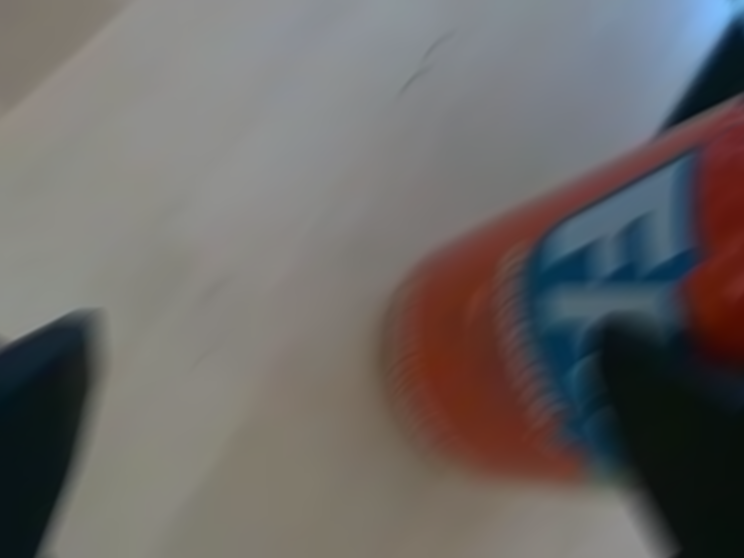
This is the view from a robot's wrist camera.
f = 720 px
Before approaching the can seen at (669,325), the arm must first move 1.8 inches right and 0.3 inches up.
